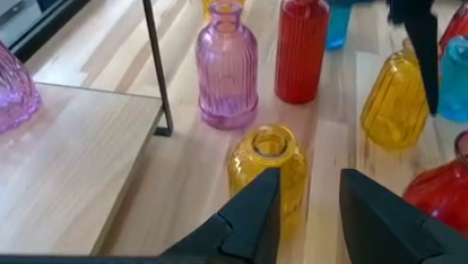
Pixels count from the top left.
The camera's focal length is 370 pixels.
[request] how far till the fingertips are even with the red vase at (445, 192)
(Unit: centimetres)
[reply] Around 14.9cm.
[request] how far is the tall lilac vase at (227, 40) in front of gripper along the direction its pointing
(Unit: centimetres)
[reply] Around 24.4cm.
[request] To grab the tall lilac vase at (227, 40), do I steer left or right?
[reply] Left.
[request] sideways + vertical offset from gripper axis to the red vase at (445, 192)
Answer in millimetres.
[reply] Right by 116mm, down by 92mm.
